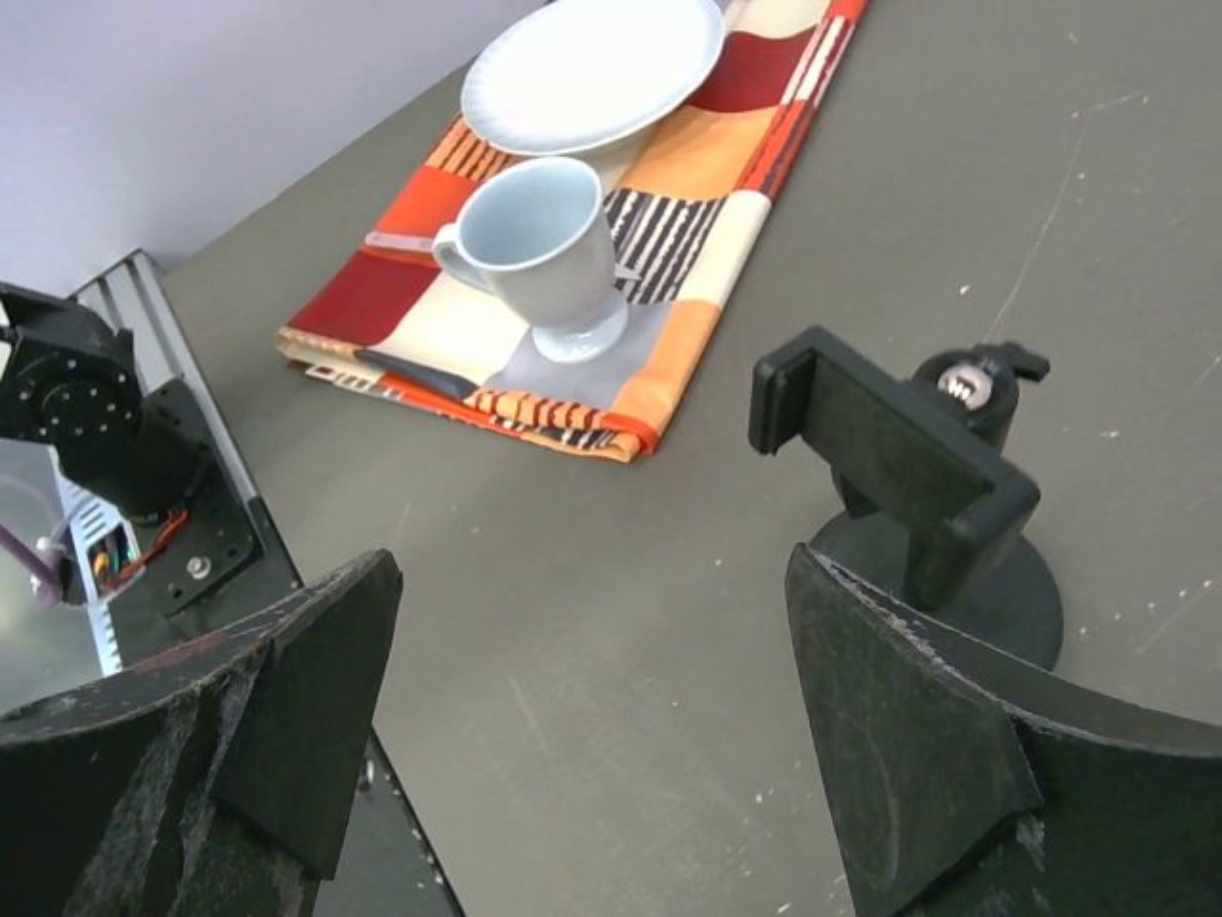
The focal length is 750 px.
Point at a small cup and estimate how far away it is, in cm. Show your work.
Pixel: (527, 239)
Opposite edges: (482, 187), (628, 313)
Size in pixels = √((628 − 482)² + (313 − 187)²) = 193 px
Actual size ≈ 11.4 cm
Depth = focal length × actual size / size in pixels = 750 × 11.4 / 193 = 44.3 cm
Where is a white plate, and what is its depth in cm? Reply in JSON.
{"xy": [587, 71], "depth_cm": 59.7}
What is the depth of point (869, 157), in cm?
49.1
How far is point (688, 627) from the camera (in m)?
0.37
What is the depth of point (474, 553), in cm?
42.4
